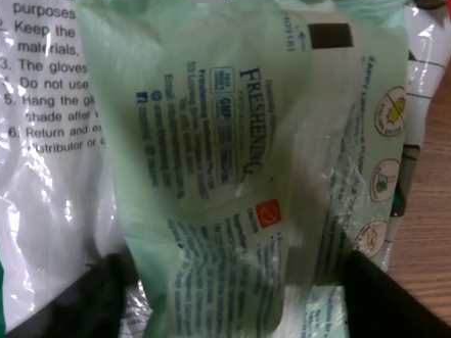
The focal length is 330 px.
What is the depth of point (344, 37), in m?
0.070
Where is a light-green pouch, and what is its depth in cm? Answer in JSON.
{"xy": [241, 82], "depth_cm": 6.4}
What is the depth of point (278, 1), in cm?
7.3
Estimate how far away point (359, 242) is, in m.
0.090
